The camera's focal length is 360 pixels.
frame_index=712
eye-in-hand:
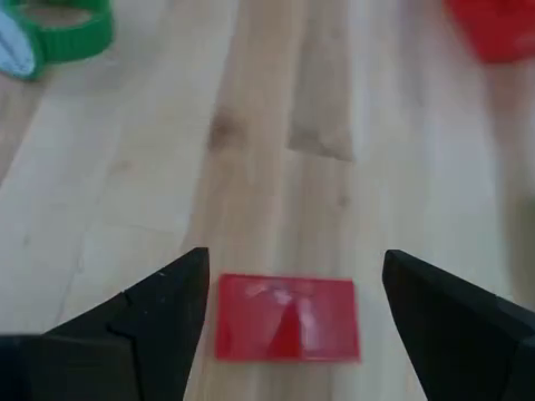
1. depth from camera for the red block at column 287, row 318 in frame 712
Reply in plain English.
The estimated depth of the red block at column 287, row 318 in frame 712 from the camera is 0.154 metres.
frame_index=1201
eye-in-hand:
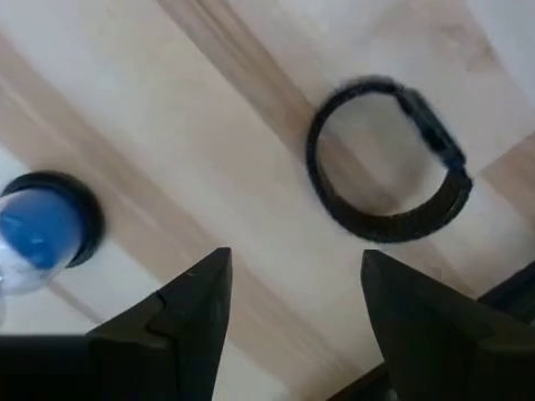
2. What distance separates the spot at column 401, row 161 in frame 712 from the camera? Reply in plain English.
Along the camera's viewing axis, the spot at column 401, row 161 in frame 712 is 0.214 metres out.
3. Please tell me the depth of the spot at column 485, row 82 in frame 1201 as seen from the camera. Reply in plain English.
Looking through the camera, the spot at column 485, row 82 in frame 1201 is about 0.149 metres away.
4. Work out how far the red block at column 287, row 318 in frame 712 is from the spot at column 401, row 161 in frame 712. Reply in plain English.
The distance separating the red block at column 287, row 318 in frame 712 and the spot at column 401, row 161 in frame 712 is roughly 0.118 metres.
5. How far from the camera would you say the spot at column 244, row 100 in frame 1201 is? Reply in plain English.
Relative to the camera, the spot at column 244, row 100 in frame 1201 sits at a depth of 0.149 metres.
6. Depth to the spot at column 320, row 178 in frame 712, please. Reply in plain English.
Along the camera's viewing axis, the spot at column 320, row 178 in frame 712 is 0.199 metres out.
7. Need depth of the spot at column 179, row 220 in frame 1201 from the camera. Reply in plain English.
The range from the camera to the spot at column 179, row 220 in frame 1201 is 0.166 metres.
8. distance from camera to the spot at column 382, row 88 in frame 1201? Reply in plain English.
The distance between the lens and the spot at column 382, row 88 in frame 1201 is 0.141 metres.
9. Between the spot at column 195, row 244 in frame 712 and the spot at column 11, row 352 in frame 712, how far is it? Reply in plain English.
The Euclidean distance from the spot at column 11, row 352 in frame 712 to the spot at column 195, row 244 in frame 712 measures 0.139 metres.
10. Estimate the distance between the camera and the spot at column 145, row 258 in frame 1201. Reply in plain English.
Relative to the camera, the spot at column 145, row 258 in frame 1201 sits at a depth of 0.173 metres.
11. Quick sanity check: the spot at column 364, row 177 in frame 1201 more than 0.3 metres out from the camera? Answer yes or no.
no
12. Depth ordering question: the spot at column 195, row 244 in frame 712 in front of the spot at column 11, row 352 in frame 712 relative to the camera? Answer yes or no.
no
